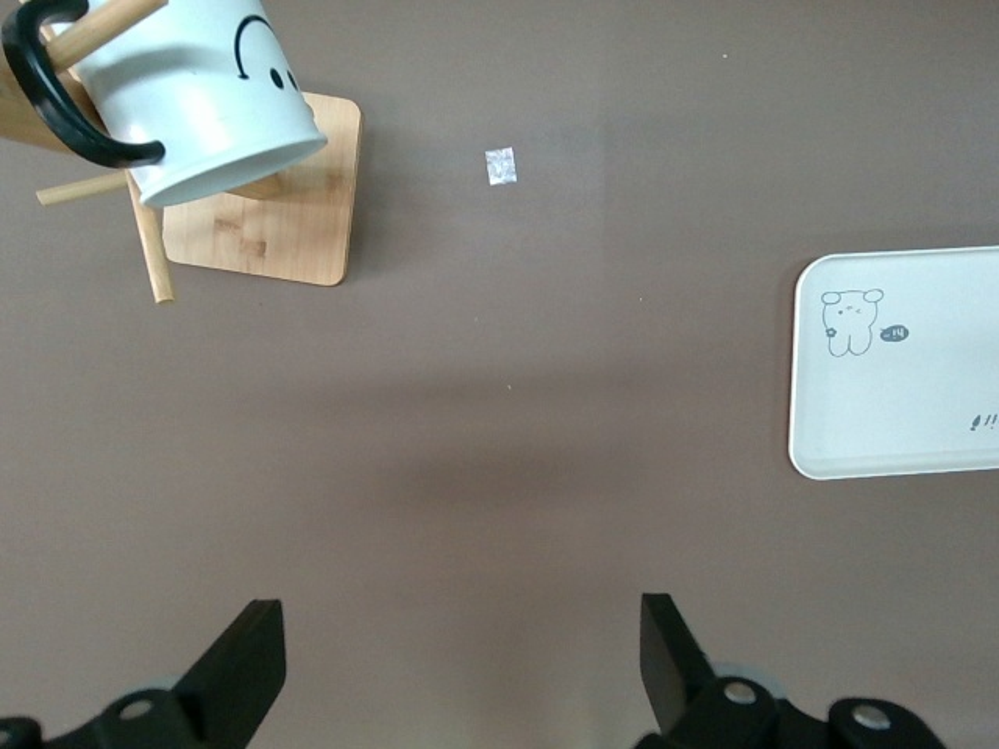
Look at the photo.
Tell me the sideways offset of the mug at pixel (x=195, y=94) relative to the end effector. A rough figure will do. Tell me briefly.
From here, 0.12 m left.

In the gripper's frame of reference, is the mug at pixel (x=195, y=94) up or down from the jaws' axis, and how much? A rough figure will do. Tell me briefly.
Go 0.18 m up.

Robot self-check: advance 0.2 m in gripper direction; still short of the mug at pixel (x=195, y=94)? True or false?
False.

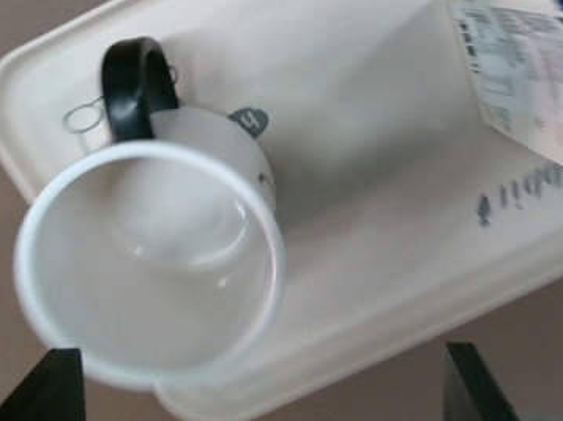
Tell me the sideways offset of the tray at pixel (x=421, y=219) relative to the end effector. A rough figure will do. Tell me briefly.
From here, 0.07 m right.

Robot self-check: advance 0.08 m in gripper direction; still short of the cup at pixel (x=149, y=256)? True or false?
True.

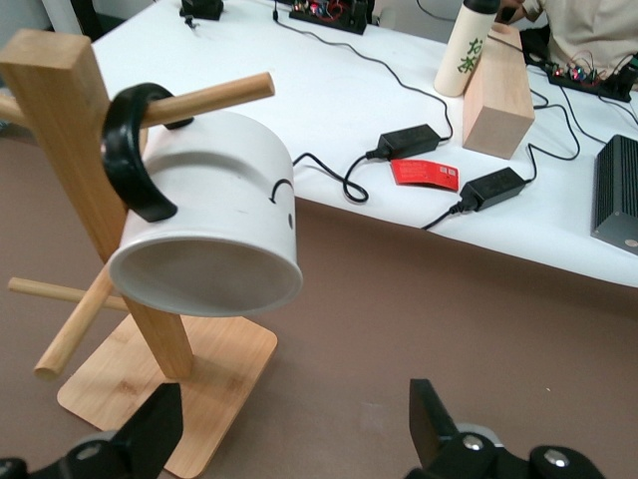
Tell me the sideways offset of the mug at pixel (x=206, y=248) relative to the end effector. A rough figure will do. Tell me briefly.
From here, 0.05 m left.

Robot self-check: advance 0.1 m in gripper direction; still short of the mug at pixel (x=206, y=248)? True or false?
False.

